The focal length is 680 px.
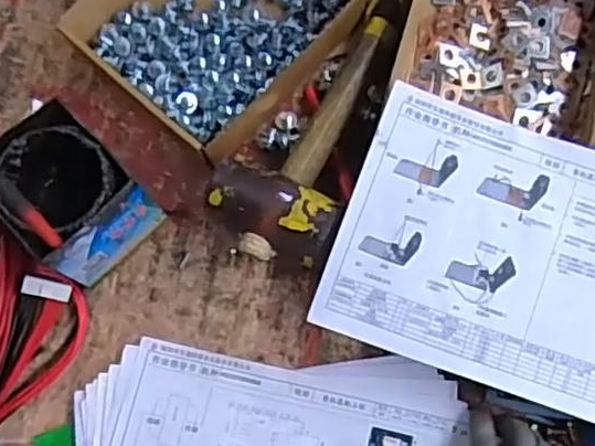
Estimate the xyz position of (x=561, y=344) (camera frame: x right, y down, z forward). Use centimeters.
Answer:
(20.5, 9.5, 50.0)

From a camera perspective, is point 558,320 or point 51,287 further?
point 51,287

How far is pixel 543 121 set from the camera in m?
0.612

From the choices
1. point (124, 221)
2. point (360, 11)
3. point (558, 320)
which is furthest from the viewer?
point (360, 11)

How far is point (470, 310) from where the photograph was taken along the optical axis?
518 millimetres

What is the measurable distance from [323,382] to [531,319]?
18.1cm

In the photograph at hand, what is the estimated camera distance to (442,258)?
0.530 m

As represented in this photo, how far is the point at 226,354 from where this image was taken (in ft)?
1.924

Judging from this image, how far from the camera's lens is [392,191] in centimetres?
54.6

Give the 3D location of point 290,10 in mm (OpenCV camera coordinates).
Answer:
(-2, -192, 663)

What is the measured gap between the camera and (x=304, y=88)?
2.141ft

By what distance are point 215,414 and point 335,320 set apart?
137 mm

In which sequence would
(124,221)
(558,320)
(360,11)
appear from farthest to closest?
(360,11)
(124,221)
(558,320)

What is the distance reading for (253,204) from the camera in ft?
1.837

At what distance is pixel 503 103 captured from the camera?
62.0 centimetres

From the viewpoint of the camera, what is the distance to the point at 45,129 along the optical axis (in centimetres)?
55.1

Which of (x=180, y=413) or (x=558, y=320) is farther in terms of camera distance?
(x=180, y=413)

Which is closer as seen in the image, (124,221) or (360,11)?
(124,221)

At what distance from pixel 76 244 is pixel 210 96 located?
191 millimetres

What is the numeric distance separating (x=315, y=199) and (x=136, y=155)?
7.28 inches

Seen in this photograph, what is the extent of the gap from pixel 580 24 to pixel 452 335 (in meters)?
0.322

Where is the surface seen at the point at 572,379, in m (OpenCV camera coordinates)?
(0.211, 0.119, 0.489)

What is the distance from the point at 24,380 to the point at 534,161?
0.462 meters
